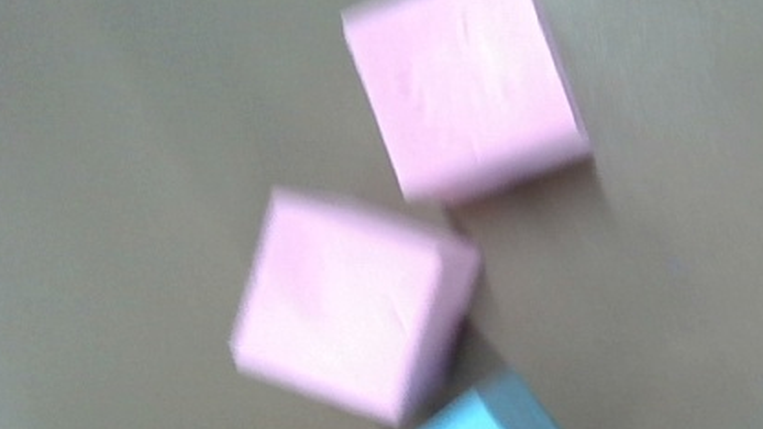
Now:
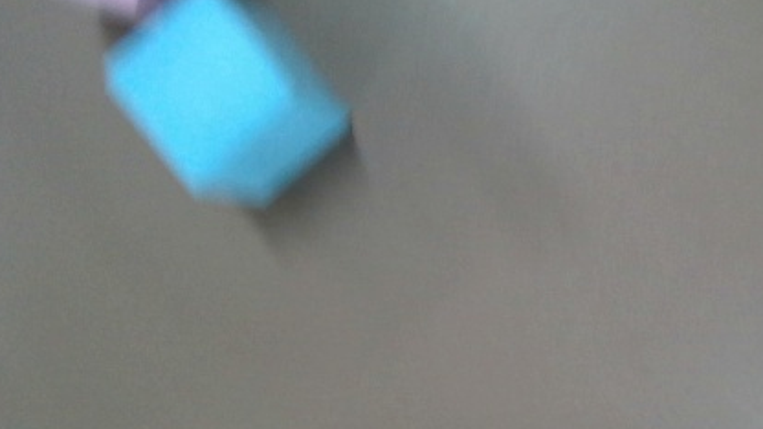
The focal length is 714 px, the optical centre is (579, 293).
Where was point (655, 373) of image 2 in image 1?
out of view
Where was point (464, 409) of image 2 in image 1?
out of view
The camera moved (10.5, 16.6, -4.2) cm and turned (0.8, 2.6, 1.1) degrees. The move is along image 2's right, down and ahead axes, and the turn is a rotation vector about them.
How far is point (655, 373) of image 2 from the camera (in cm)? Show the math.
Same point in image 1: out of view, so can't triangulate
Depth by eye: about 34.8 cm
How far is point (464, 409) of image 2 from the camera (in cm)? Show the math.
Same point in image 1: out of view, so can't triangulate
Depth by eye: about 35.3 cm
